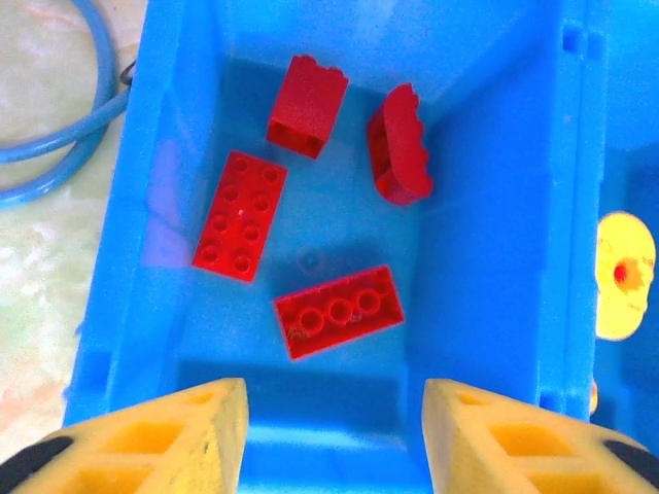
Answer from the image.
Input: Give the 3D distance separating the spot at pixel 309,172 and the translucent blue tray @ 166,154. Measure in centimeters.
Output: Just about 11.5 centimeters.
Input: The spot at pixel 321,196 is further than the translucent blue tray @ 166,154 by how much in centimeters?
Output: The gap is 10.6 centimeters.
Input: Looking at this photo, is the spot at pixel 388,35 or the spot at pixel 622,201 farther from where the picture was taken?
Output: My answer is the spot at pixel 622,201.
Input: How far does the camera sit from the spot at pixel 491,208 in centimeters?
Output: I'd say 17.8 centimeters.
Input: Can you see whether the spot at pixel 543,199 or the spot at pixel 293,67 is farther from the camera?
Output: Farther: the spot at pixel 293,67
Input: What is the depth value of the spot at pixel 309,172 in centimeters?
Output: That's 23.7 centimeters.
